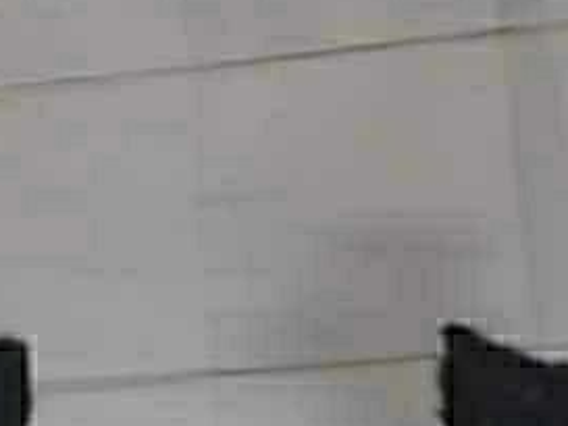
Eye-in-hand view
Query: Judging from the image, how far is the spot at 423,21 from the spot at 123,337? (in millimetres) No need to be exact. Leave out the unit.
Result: 381
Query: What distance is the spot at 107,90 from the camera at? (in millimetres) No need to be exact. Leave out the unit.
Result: 1214
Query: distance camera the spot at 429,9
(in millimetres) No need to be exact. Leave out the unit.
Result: 1181
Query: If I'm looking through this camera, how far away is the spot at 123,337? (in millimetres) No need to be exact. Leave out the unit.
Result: 1171
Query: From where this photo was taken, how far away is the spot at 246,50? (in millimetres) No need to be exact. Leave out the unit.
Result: 1201
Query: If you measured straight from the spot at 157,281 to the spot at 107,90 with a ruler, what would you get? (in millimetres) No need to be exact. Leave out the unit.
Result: 182
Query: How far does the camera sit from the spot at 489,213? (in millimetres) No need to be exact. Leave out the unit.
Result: 1138
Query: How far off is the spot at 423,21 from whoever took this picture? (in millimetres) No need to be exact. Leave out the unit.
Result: 1180
